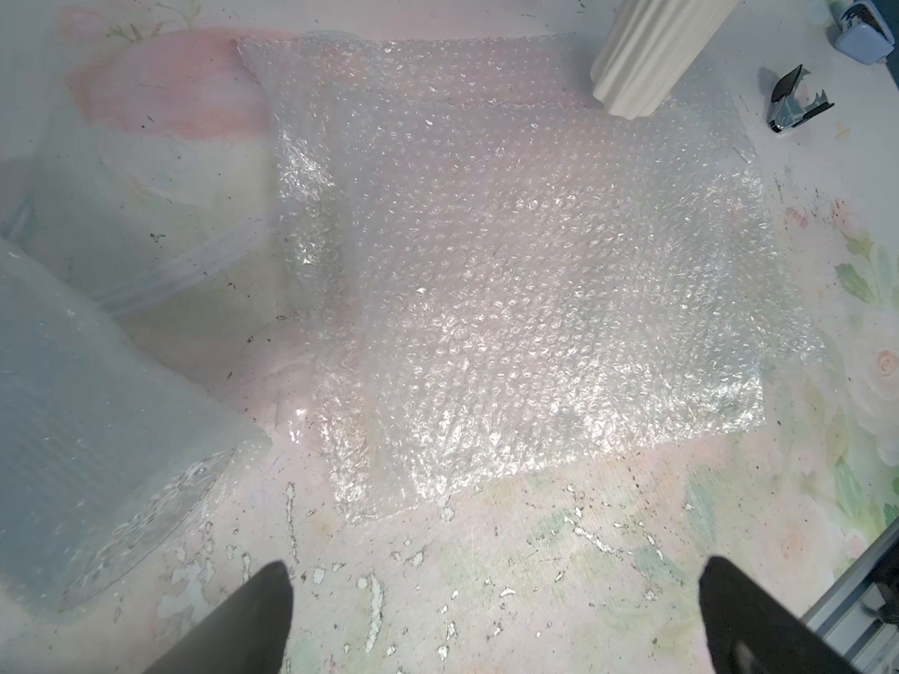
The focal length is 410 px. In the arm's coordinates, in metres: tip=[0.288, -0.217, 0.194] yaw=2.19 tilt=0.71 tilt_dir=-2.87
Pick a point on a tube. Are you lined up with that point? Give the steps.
Tube: pixel (43, 394)
Where the gripper would land if lowered straight down: (417, 466)
Error right in the image: about -0.151 m
Error up in the image: about 0.039 m
Image right, in the arm's axes = (cos(yaw), sin(yaw)) = (cos(2.19), sin(2.19)) = (-0.580, 0.814)
Image up, in the arm's axes = (-sin(yaw), cos(yaw)) = (-0.814, -0.580)
Move = error right * image right + error up * image up = -0.151 * (-0.580, 0.814) + 0.039 * (-0.814, -0.580) = (0.056, -0.146) m
Goal = tip + move = (0.288, -0.217) + (0.056, -0.146) = (0.344, -0.363) m
Distance to move = sqrt(0.056^2 + (-0.146)^2) = 0.156 m
Lined up (within 0.02 m)? 0.156 >= 0.02, so no
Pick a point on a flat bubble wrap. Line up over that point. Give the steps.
Flat bubble wrap: pixel (525, 279)
Where the gripper would land if lowered straight down: (417, 466)
Error right in the image: about 0.073 m
Error up in the image: about 0.120 m
Image right, in the arm's axes = (cos(yaw), sin(yaw)) = (cos(2.19), sin(2.19)) = (-0.580, 0.814)
Image up, in the arm's axes = (-sin(yaw), cos(yaw)) = (-0.814, -0.580)
Move = error right * image right + error up * image up = 0.073 * (-0.580, 0.814) + 0.120 * (-0.814, -0.580) = (-0.140, -0.010) m
Goal = tip + move = (0.288, -0.217) + (-0.140, -0.010) = (0.148, -0.227) m
Distance to move = sqrt((-0.140)^2 + (-0.010)^2) = 0.140 m
Lined up before moving (within 0.02 m)? 0.140 >= 0.02, so no
